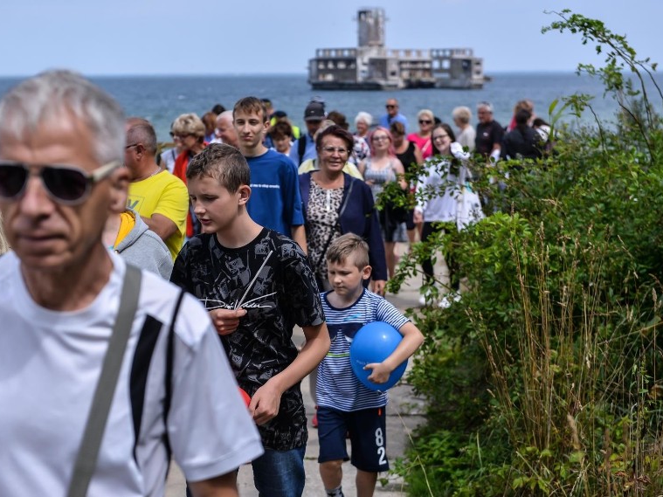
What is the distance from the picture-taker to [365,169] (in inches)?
420

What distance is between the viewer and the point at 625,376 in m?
4.72

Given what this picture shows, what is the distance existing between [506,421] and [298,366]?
161 centimetres

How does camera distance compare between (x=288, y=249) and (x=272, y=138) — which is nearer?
(x=288, y=249)

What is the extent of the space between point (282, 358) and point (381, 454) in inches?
51.5

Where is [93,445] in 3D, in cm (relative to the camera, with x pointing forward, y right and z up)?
(188, -43, -36)

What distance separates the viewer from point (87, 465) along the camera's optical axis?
6.16 ft

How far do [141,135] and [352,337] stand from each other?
158cm

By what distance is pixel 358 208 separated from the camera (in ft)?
22.6

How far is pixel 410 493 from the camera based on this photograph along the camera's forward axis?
216 inches

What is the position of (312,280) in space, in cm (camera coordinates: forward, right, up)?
(394, -7, -12)

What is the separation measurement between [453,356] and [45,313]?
4.70m

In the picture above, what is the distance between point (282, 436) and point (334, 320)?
141cm

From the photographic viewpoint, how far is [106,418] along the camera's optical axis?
188cm

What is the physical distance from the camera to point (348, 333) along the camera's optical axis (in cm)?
524

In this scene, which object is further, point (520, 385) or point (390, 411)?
point (390, 411)

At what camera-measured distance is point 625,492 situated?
167 inches

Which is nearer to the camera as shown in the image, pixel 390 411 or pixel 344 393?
pixel 344 393

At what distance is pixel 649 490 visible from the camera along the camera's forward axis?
4.20m

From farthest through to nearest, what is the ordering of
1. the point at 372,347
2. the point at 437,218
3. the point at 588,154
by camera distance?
the point at 437,218 > the point at 588,154 > the point at 372,347

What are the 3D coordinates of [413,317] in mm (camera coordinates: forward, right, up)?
(6234, 495, -416)

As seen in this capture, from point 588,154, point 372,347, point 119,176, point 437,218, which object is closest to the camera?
point 119,176

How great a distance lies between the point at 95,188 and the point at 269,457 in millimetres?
2287
